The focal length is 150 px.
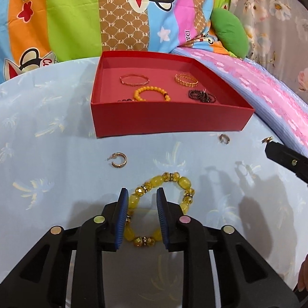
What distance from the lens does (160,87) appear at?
0.885ft

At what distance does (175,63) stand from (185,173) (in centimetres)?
31.2

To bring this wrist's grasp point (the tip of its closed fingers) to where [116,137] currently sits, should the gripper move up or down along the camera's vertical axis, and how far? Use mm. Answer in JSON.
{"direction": "up", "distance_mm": 54}

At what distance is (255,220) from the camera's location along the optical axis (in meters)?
0.132

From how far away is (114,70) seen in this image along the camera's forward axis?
29.4 centimetres

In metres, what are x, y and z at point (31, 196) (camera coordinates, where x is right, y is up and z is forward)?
(-0.127, -0.045, 0.108)

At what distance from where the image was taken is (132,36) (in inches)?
12.09

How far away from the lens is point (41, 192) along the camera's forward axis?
11.4 centimetres

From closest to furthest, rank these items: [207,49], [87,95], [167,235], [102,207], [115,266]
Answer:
[167,235] < [115,266] < [102,207] < [87,95] < [207,49]

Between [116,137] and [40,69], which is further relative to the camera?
[40,69]

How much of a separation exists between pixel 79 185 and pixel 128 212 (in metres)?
0.057

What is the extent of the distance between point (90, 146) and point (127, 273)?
140 mm

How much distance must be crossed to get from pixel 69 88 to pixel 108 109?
0.577ft

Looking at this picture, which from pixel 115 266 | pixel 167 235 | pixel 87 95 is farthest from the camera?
pixel 87 95

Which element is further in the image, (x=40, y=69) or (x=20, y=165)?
(x=40, y=69)

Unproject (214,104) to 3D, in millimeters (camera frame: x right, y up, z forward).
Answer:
(76, 62, 164)

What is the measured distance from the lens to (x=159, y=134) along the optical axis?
0.186 m

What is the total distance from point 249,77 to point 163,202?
22.57 inches

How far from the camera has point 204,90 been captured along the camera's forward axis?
0.985 ft

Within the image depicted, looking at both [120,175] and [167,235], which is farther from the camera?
[120,175]

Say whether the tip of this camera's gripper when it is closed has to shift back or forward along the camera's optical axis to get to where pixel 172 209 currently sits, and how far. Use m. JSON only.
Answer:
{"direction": "back", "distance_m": 0.040}

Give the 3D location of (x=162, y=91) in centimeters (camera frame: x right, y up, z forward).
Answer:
(1.6, 11.4, 25.1)

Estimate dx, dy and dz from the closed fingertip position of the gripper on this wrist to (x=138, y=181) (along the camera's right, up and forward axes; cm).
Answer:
(-0.4, 0.7, 1.4)

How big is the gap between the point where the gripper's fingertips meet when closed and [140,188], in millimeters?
8

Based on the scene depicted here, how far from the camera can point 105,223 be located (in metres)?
0.071

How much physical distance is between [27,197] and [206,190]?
19.5 cm

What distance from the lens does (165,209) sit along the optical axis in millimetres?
90
